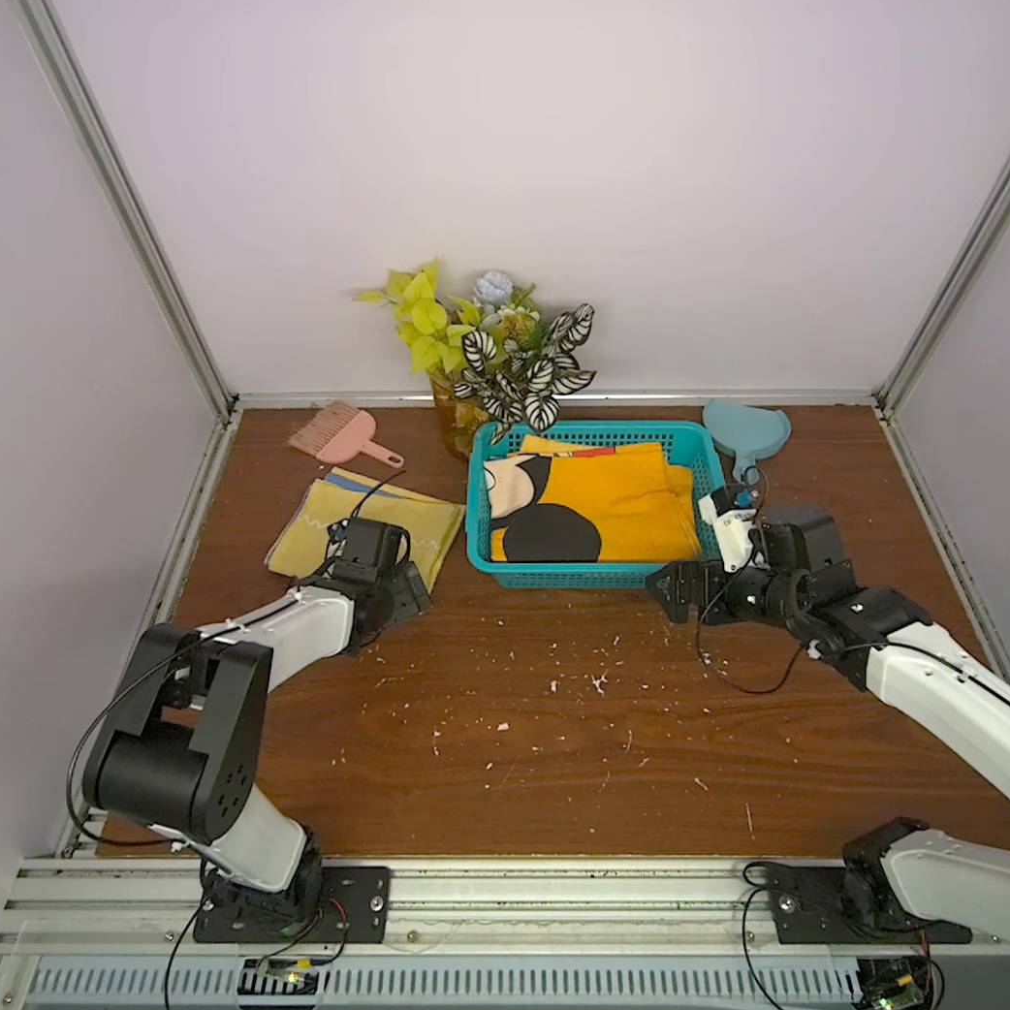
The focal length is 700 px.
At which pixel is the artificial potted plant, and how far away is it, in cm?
(503, 357), 92.8 cm
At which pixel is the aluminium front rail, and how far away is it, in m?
(54, 980), 0.717 m
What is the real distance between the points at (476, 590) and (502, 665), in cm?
11.7
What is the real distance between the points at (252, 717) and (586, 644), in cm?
54.0
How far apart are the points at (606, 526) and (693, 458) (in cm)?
18.0
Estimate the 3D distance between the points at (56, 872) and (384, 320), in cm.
76.4
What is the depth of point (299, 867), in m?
0.654
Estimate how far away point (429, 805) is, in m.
0.818
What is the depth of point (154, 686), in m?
0.477
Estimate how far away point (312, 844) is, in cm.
68.0
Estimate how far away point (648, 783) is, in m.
0.831
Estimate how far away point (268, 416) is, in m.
1.224
